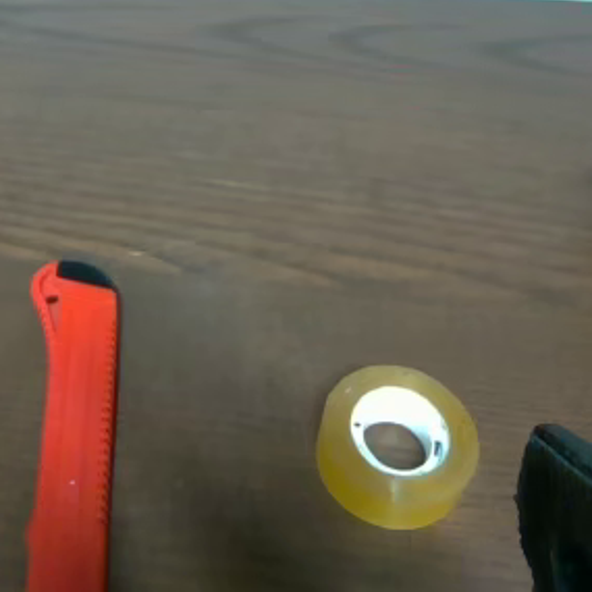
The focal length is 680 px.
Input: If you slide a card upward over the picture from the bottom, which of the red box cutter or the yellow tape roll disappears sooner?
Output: The yellow tape roll.
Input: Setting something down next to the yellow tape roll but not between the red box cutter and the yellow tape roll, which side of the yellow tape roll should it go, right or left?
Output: Right.
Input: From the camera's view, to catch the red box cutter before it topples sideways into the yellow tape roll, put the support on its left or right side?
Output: Right.
